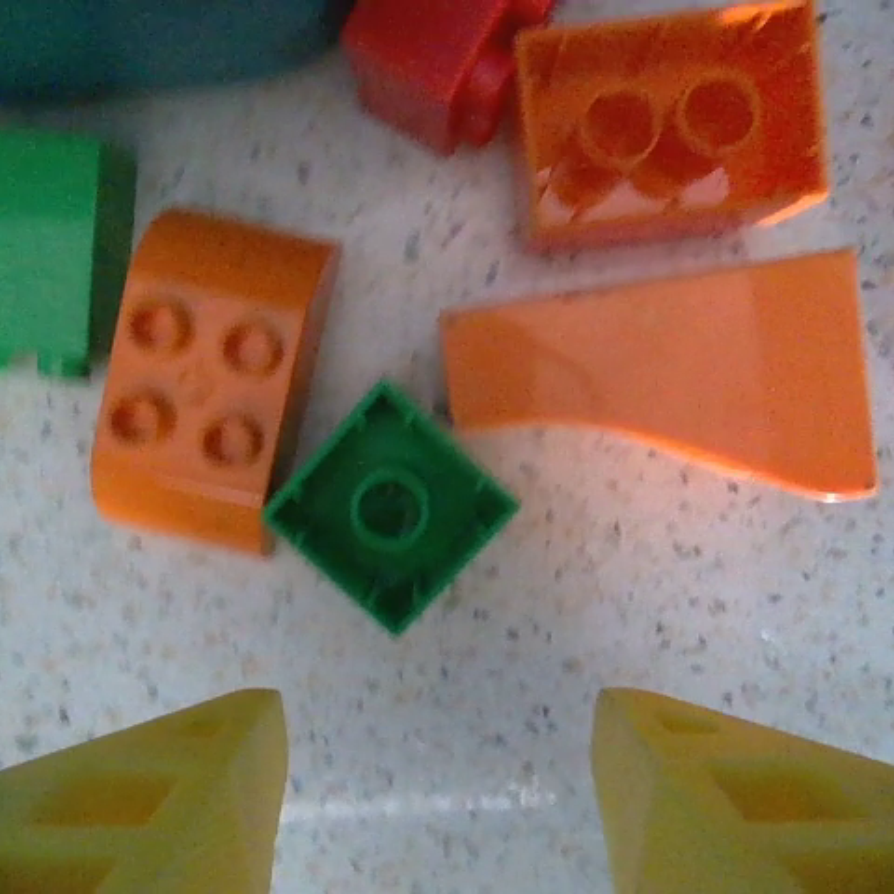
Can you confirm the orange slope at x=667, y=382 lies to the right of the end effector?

Yes

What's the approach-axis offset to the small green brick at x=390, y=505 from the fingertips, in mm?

~39 mm

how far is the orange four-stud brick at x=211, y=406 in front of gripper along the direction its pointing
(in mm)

~46 mm

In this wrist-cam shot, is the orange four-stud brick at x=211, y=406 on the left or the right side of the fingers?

Left

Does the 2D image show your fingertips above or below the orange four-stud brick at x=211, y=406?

Below

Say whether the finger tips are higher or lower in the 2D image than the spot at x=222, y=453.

Lower

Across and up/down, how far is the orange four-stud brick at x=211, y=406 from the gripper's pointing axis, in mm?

38 mm to the left and 25 mm up

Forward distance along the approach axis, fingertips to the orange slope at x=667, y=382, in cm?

~3.6 cm

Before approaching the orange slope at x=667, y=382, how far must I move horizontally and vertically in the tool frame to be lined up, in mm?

35 mm to the right and 33 mm up

